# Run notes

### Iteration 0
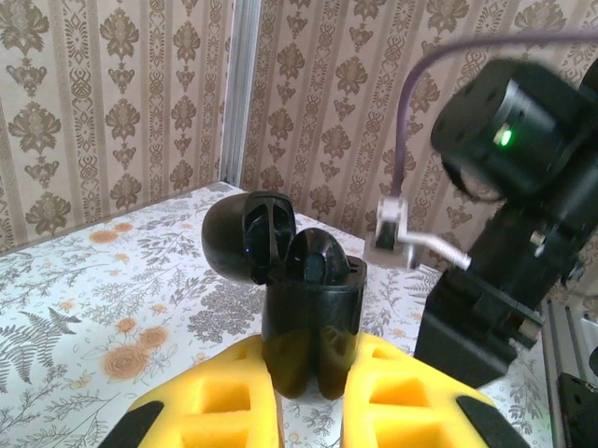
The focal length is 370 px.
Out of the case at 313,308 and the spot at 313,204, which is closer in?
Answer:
the case at 313,308
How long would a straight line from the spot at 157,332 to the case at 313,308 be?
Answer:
422 mm
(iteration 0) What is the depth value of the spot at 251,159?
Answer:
900 mm
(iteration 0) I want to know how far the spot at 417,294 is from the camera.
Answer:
604 mm

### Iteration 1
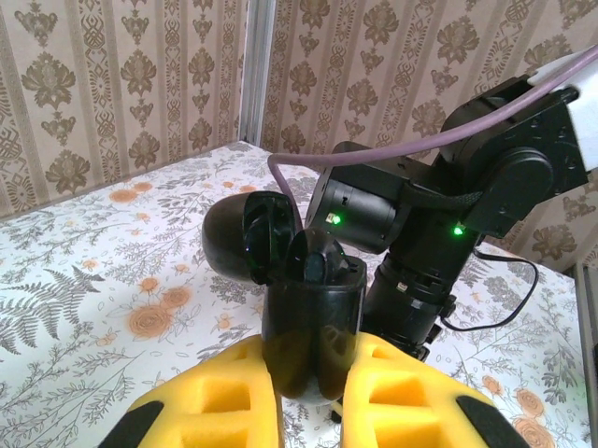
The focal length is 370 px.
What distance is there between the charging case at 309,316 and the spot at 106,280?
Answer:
427 mm
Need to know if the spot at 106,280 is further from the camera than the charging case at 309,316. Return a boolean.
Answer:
true

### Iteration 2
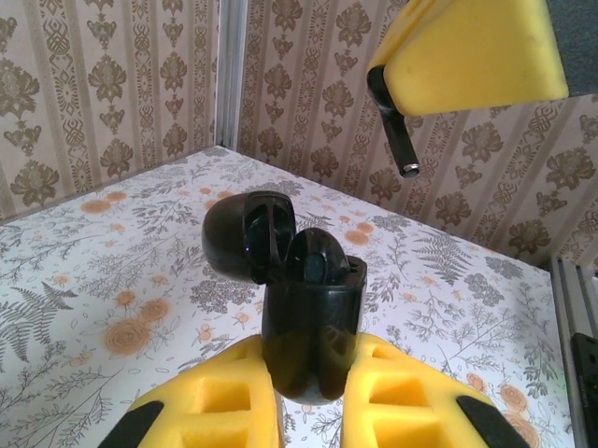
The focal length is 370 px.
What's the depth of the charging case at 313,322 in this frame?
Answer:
74 mm

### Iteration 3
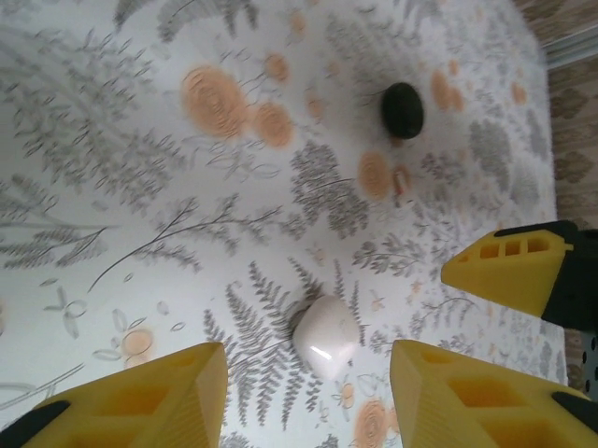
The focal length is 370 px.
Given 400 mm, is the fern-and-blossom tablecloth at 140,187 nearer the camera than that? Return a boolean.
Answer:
true

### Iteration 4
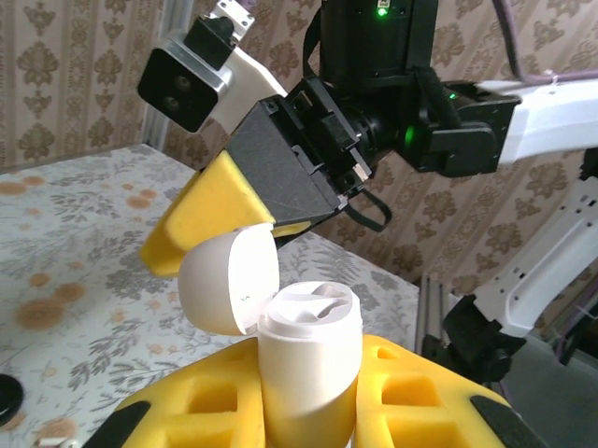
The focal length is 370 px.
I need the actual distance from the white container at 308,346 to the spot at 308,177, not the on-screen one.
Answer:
108 mm
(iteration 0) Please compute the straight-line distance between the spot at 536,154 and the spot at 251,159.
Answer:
752 mm
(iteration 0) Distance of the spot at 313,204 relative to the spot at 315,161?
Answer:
102 mm
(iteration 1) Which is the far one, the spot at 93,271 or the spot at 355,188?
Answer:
the spot at 93,271
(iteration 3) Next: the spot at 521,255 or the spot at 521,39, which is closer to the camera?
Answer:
the spot at 521,255
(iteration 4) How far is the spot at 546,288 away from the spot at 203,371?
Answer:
450 mm
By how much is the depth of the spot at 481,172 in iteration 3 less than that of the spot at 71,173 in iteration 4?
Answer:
183 mm
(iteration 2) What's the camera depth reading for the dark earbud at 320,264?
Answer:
79 mm
